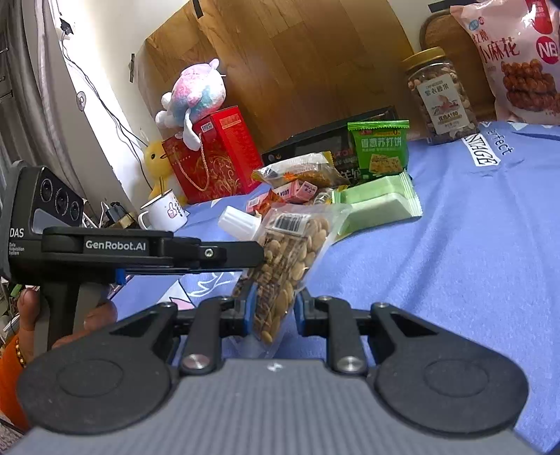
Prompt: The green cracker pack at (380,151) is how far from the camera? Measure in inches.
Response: 10.9 in

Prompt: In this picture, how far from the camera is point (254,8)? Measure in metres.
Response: 0.425 m

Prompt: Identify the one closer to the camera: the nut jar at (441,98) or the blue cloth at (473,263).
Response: The blue cloth

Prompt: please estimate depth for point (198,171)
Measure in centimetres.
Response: 60.3 cm

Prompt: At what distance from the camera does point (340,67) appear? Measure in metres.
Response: 0.440 m

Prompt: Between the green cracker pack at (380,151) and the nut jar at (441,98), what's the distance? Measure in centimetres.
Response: 18.1 cm

